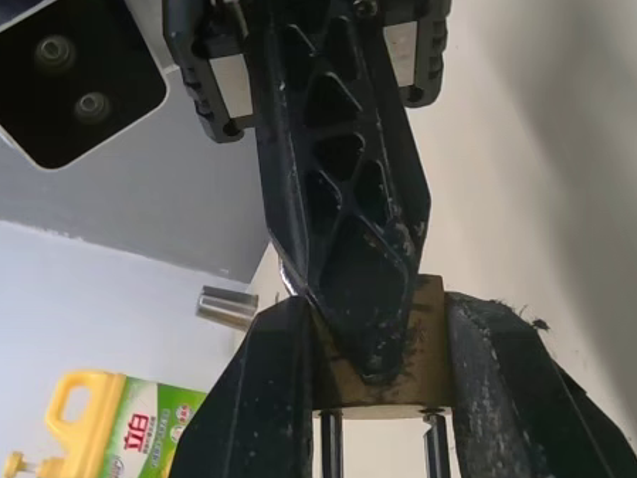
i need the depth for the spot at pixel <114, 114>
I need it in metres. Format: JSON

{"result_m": 0.133}

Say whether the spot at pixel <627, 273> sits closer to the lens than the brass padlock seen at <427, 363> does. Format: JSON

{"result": false}

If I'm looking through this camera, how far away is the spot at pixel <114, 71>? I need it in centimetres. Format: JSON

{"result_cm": 12.9}

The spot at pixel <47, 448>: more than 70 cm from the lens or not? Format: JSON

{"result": false}

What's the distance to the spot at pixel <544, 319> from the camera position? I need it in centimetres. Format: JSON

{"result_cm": 19.6}

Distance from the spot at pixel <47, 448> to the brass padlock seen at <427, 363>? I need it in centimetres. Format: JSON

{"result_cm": 56.4}

